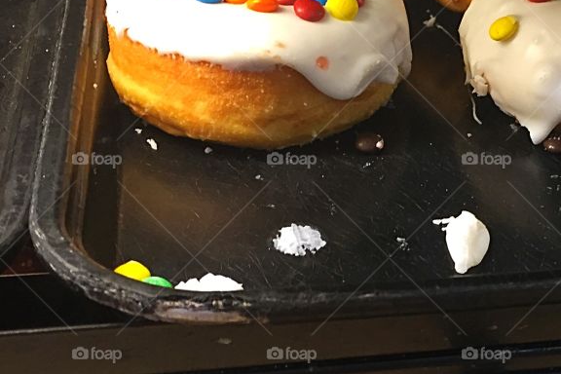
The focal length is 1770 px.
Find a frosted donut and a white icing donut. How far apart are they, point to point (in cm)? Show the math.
Frosted donut: at (257, 44), depth ~ 53.9 cm
White icing donut: at (267, 33), depth ~ 54.0 cm
Difference in the image plane ~ 0.5 cm
Depth difference = 54.0 - 53.9 = 0.1 cm
Total distance = sqrt(difference in the image plane**2 + depth difference**2) = sqrt(0.5**2 + 0.1**2) = 0.5 cm
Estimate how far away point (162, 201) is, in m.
0.520
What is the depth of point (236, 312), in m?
0.442
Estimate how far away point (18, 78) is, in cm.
54.7
